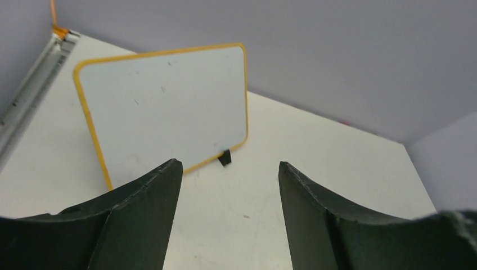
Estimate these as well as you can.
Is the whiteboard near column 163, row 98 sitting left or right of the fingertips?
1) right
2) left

2)

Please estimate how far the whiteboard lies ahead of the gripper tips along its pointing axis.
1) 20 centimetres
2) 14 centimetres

1)

